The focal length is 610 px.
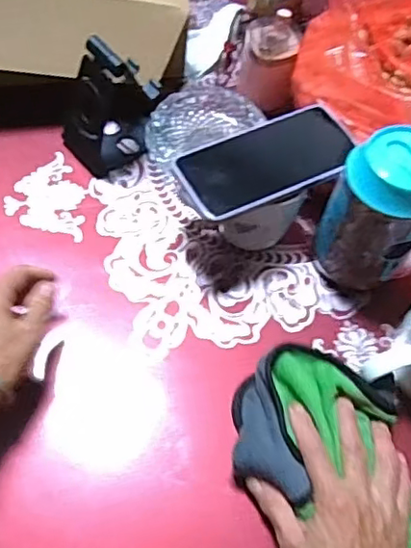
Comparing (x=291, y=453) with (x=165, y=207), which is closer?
(x=291, y=453)

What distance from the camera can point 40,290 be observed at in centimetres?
49.7

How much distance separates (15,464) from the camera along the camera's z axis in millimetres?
475

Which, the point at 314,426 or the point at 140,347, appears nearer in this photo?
the point at 314,426

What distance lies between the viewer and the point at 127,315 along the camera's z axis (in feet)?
1.83

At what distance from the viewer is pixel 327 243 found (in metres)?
0.58

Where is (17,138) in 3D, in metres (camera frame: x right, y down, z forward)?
(-0.210, -0.151, 0.665)

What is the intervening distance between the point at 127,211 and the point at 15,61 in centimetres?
19.3

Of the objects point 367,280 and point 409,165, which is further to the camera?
point 367,280

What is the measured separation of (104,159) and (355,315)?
0.30 meters

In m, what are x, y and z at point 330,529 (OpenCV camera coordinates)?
(0.086, 0.179, 0.432)

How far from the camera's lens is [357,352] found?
0.56 metres

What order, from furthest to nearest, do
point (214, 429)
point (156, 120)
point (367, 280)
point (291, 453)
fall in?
point (156, 120) → point (367, 280) → point (214, 429) → point (291, 453)

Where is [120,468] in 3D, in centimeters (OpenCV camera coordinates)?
(-7.0, 16.0, 48.9)

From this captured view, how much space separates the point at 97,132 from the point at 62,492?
345 millimetres

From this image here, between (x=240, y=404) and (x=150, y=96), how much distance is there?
315mm

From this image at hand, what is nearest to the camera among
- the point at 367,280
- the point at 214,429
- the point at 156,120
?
the point at 214,429

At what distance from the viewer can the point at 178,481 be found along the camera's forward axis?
1.617ft

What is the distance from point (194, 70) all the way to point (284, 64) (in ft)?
0.37

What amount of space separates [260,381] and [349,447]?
85 millimetres

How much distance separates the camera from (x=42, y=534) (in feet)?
1.49

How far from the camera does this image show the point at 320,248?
58.9cm

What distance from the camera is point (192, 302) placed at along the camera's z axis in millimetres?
573
